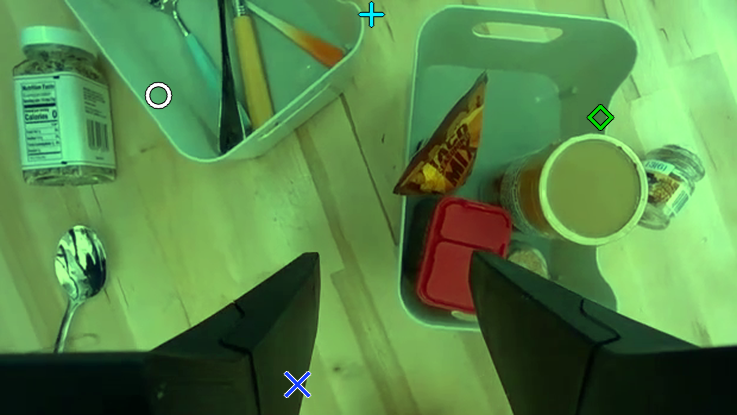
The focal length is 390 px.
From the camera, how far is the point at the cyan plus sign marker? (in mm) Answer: That's 310mm.
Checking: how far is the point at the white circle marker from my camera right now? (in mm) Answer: I'd say 258mm.
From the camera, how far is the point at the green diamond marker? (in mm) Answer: 264mm, roughly.
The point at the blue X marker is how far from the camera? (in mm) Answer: 83mm or so.
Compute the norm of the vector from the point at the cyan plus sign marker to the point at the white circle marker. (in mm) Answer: Just about 172mm.
